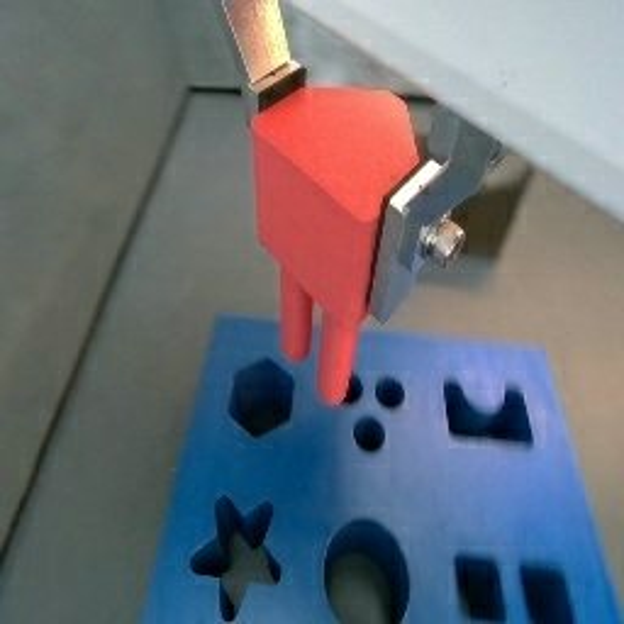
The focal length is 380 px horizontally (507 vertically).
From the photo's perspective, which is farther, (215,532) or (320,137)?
(215,532)

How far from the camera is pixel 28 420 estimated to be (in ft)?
0.879

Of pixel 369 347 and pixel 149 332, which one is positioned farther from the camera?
pixel 149 332

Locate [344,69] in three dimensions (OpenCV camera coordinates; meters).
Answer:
(0.054, -0.249, 0.514)

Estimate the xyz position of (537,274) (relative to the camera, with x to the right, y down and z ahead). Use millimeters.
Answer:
(223, -29, 363)

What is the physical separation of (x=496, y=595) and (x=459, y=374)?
97 mm

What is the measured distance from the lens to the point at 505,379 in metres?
0.247

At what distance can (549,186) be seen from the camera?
0.430 metres

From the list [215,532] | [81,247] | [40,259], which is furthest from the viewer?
[81,247]

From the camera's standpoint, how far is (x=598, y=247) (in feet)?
1.250

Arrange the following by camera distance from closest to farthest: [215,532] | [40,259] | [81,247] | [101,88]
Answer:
[215,532]
[40,259]
[81,247]
[101,88]

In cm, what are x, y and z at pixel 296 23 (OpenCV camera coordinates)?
(-1.1, -29.5, 51.1)

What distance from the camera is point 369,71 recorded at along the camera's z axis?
0.512 metres

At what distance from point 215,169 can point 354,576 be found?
352 millimetres

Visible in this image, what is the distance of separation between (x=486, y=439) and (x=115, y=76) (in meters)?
0.452

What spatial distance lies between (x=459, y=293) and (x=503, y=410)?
0.381 ft

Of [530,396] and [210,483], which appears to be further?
[530,396]

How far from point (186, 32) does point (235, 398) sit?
0.441m

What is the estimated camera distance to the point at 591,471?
0.882 feet

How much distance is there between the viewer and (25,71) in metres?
0.337

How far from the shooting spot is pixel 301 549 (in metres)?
0.197

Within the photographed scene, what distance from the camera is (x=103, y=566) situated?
238mm

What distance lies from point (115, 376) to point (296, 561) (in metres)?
0.194
